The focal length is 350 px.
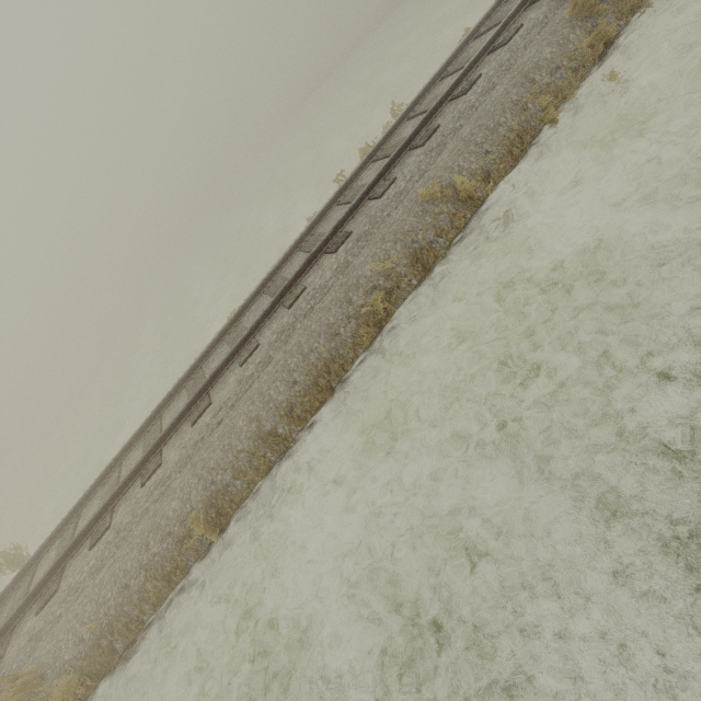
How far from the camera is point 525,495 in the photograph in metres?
3.41

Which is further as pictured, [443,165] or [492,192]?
[443,165]

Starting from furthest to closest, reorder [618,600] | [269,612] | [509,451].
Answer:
1. [269,612]
2. [509,451]
3. [618,600]

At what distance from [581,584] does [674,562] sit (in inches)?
25.7

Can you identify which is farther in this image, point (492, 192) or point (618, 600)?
point (492, 192)

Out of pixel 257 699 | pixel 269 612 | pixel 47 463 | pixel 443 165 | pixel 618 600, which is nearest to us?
pixel 618 600

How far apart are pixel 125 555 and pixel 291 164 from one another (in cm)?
2822

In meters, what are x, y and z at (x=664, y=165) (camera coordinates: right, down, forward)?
(4.08, -2.40, 4.55)

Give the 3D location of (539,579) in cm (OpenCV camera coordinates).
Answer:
(160, 195, 297)

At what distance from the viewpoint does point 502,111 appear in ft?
19.9

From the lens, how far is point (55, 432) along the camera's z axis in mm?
26484

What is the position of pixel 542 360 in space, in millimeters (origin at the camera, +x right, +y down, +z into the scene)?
(2252, 122, 4105)

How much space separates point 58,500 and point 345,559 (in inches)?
697

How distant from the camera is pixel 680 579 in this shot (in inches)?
96.9

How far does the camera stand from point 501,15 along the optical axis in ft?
27.9

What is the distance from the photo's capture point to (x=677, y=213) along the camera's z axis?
13.3ft

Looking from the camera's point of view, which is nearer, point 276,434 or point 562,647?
point 562,647

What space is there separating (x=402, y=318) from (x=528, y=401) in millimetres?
2347

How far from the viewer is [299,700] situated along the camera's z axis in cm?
371

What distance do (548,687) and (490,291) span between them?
4406 millimetres

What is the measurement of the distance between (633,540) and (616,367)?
1.61m

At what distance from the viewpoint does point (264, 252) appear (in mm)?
16922
